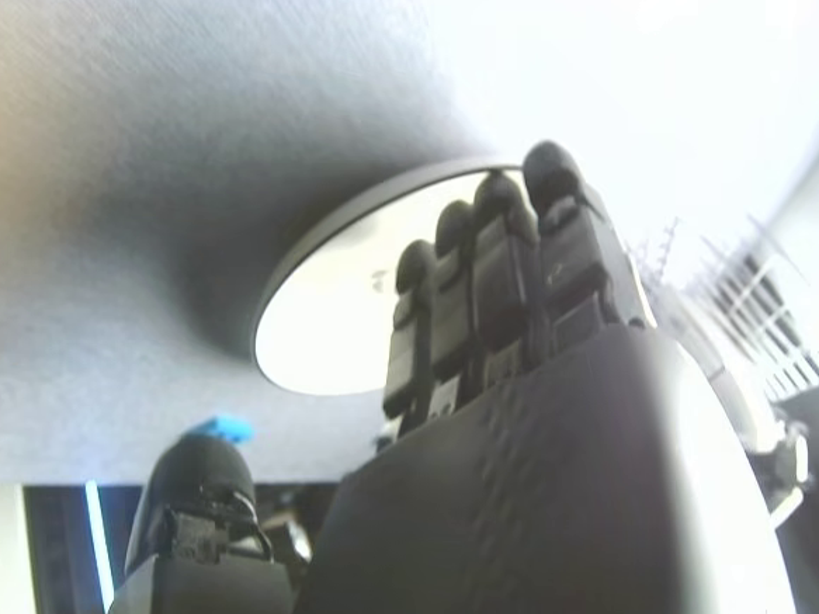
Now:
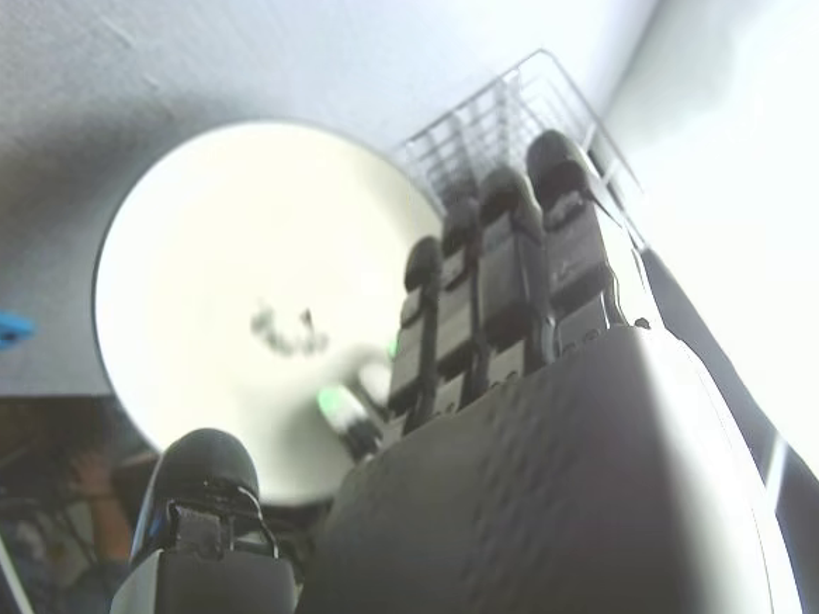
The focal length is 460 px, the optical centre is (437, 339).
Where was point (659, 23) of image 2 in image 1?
out of view
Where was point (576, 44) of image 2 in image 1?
[748, 174]
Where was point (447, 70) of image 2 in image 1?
[625, 213]
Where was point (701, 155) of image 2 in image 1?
out of view
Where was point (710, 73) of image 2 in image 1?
out of view
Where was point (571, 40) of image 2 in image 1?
[744, 172]
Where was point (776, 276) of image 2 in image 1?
out of view
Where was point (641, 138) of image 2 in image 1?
[814, 251]
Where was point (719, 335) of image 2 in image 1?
out of view
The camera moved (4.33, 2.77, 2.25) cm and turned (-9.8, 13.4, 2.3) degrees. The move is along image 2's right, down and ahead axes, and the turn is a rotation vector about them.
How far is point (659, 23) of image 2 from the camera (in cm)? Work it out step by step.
Same point in image 1: out of view, so can't triangulate
Estimated depth ≈ 39.1 cm
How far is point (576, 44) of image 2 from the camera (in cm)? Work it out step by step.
Same point in image 1: (748, 174)
Lens distortion: small
Without the rotation = (748, 174) rotated by (9.8, -13.4, -2.3) degrees = (619, 95)
Parallax in y = 95 - 44 = 51 px
Pixels from centre = 95 - 339 = -244 px
Depth = (focal length · move down - pixels from centre · move ahead) / parallax = (460 · 2.77 - (-244) · 2.25) / 51 = (1274.2 - (-549)) / 51 = 1823.2 / 51 = 35.7 cm
